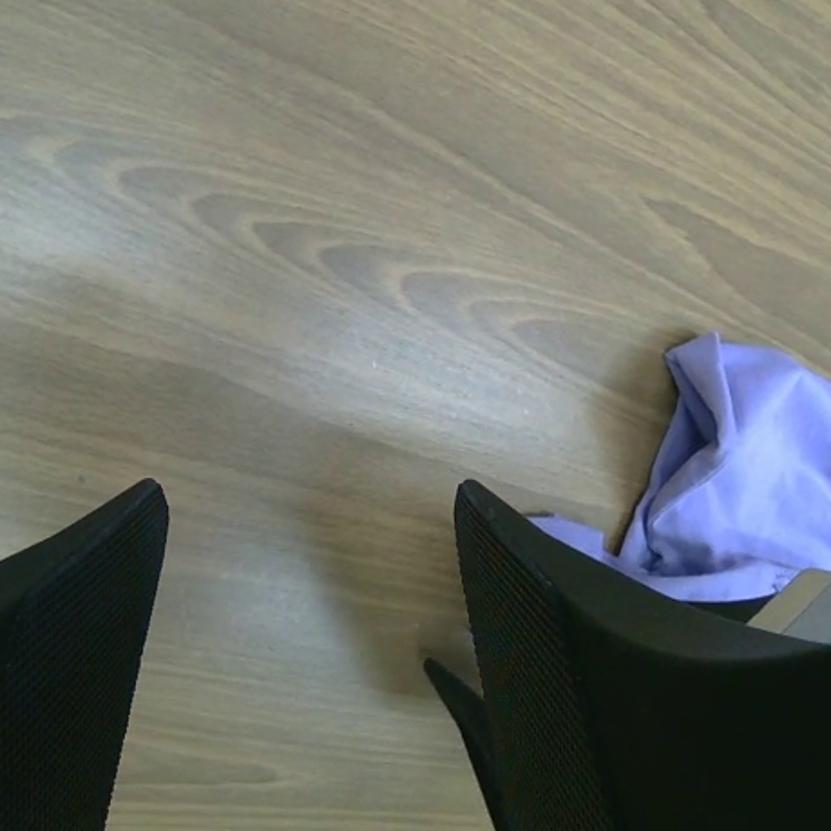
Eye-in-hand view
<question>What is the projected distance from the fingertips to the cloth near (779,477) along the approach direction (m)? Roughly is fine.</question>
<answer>roughly 0.11 m</answer>
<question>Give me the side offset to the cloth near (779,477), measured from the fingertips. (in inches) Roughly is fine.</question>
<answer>right by 9 in</answer>
